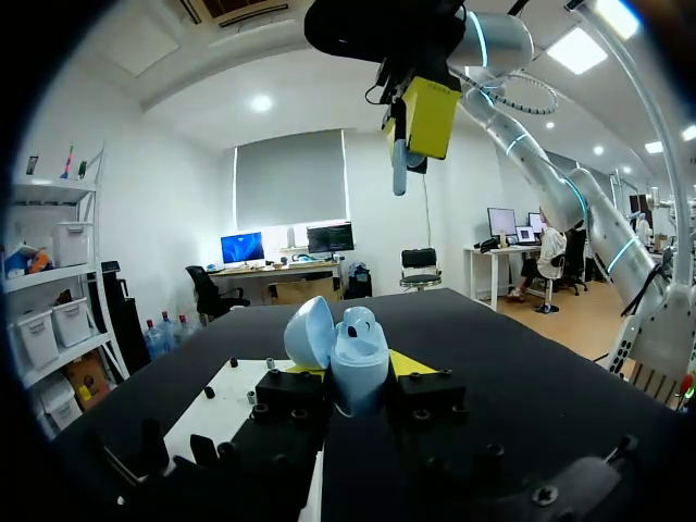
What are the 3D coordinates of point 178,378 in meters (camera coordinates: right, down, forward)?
(-0.265, 0.167, 0.228)

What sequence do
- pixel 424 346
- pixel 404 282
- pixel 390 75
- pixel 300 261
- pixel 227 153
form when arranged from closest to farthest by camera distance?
pixel 390 75 < pixel 424 346 < pixel 404 282 < pixel 300 261 < pixel 227 153

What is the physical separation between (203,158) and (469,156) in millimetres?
3562

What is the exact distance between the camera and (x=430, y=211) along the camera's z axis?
271.0 cm

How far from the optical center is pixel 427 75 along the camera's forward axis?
3.07 inches

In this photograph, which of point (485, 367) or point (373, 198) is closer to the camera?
point (485, 367)

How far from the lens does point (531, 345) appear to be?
0.252 m

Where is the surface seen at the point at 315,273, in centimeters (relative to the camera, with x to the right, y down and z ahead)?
(-43.2, 8.2, 228.7)

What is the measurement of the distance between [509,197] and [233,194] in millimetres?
3860

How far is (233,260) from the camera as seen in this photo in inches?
105.30

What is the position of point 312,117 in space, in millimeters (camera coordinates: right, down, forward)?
(-556, -1776, 2313)

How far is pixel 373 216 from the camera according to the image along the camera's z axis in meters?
2.773

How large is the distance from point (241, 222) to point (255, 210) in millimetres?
250

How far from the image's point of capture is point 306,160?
2734mm

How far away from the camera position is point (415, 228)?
108.86 inches

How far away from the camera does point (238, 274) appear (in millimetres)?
2175

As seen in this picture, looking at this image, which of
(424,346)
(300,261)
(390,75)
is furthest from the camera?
(300,261)

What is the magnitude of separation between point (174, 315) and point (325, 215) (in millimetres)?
2161

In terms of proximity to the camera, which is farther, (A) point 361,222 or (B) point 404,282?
(A) point 361,222

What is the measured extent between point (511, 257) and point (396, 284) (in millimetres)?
1726

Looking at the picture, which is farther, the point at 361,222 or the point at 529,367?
the point at 361,222

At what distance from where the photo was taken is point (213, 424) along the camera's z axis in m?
0.151

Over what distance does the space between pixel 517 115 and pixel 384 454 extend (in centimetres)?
341.1
